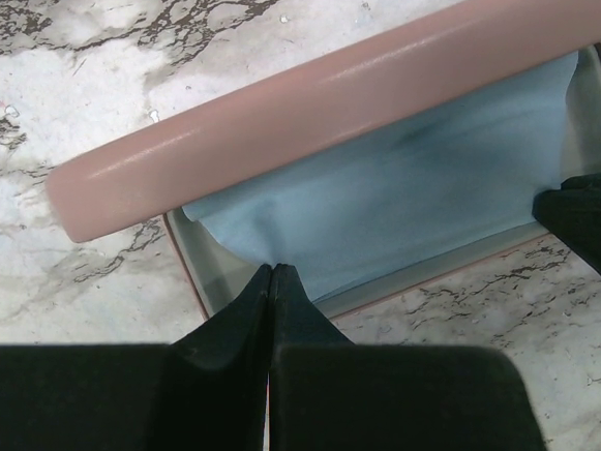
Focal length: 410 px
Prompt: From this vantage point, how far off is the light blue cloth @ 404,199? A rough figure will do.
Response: 148 mm

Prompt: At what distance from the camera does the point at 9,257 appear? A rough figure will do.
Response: 152 mm

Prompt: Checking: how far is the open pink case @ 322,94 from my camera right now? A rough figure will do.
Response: 75 mm

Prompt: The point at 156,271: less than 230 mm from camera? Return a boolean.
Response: true

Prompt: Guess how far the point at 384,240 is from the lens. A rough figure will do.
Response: 151 mm

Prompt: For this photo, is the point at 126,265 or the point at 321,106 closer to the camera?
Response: the point at 321,106

